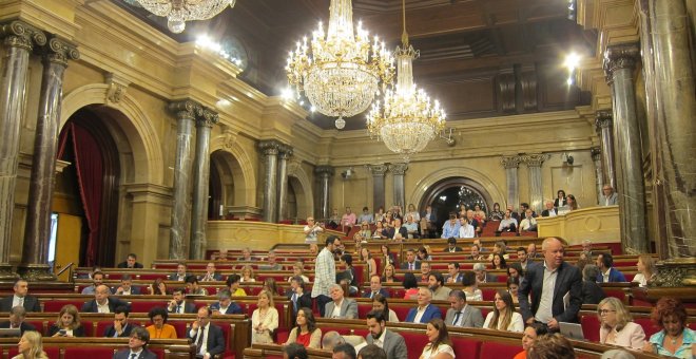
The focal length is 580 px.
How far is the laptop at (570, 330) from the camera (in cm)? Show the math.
Edge pixels: (559, 330), (583, 332)
Actual size ≈ 15.2 cm
Size in the image = sqrt((583 - 559)^2 + (332 - 330)^2) = 24 px
Depth = focal length * actual size / size in the image = 580 * 15.2 / 24 = 367.3 cm
